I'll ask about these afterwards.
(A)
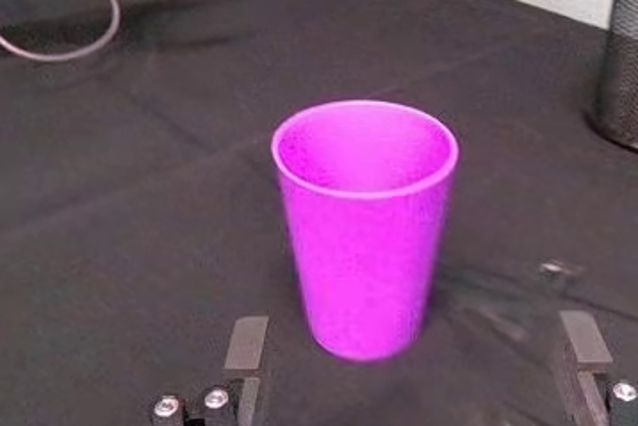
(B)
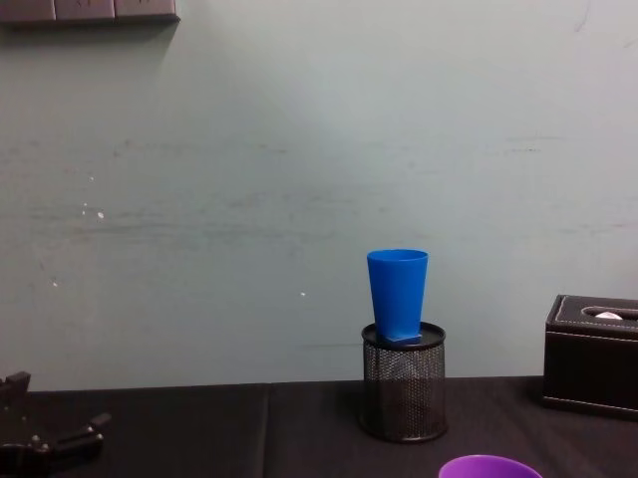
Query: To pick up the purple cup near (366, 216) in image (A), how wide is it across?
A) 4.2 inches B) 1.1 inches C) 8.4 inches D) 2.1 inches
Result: D) 2.1 inches
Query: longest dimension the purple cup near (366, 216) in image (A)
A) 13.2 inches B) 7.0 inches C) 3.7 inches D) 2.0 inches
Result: C) 3.7 inches
